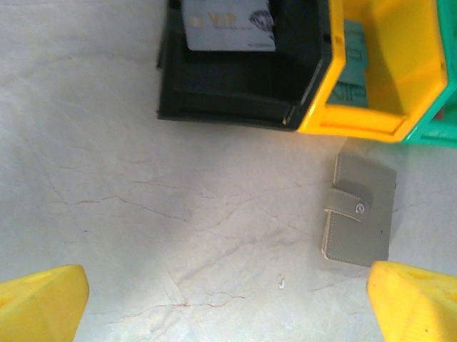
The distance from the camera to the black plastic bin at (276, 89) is 25.9 cm.
